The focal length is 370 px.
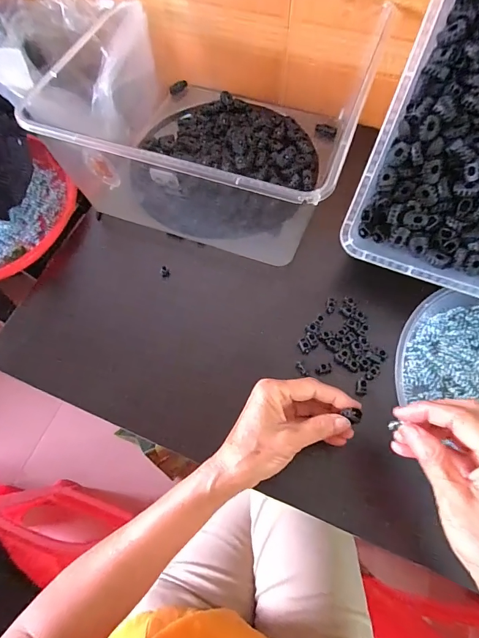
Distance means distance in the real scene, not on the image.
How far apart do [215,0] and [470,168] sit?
0.38 meters

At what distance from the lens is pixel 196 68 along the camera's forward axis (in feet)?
1.77

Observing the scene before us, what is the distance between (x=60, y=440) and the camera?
3.596ft

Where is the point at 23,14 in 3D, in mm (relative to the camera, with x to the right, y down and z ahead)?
(-295, -416, 502)

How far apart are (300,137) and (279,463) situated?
41.7cm

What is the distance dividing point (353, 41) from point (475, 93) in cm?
18.8

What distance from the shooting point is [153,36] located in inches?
19.98

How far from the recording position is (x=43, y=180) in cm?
49.0

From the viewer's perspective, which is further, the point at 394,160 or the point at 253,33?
the point at 253,33

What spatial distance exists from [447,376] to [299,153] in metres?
0.32

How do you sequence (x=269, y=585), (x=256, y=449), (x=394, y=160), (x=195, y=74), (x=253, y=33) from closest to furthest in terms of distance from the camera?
(x=256, y=449), (x=394, y=160), (x=269, y=585), (x=253, y=33), (x=195, y=74)

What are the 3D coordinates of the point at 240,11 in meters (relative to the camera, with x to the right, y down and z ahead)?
(0.000, -0.388, 0.475)

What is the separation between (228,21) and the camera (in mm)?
487

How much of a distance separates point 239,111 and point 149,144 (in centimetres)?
13.7

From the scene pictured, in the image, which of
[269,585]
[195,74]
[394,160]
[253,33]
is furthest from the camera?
[195,74]

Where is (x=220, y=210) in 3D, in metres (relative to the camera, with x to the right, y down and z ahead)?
(-0.024, -0.129, 0.445)

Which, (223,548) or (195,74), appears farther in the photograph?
(195,74)

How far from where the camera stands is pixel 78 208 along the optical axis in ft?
1.52

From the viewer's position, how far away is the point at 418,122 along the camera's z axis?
1.131ft

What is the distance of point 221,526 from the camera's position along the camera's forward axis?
47.5 cm

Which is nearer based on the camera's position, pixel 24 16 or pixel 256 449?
pixel 256 449

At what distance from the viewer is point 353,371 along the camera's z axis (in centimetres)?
37.7

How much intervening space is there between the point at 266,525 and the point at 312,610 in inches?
3.74
